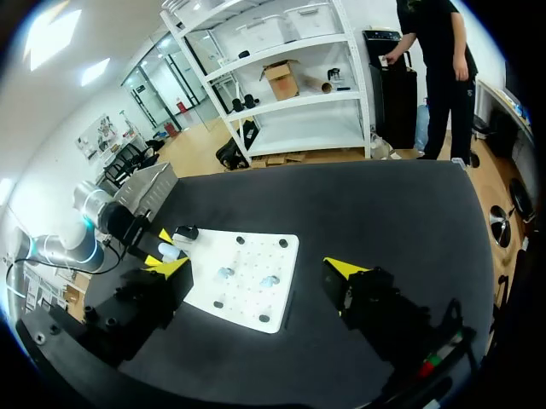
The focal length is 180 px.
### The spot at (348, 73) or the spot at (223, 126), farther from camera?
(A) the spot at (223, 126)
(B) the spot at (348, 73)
A

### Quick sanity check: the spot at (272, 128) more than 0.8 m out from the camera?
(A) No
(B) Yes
B

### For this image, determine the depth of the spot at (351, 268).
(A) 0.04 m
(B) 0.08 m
B

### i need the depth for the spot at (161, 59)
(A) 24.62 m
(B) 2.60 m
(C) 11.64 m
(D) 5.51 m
B

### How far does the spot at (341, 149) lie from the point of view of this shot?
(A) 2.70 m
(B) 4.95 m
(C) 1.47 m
C

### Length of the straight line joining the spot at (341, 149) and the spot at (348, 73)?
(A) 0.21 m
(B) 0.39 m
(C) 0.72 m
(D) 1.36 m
C

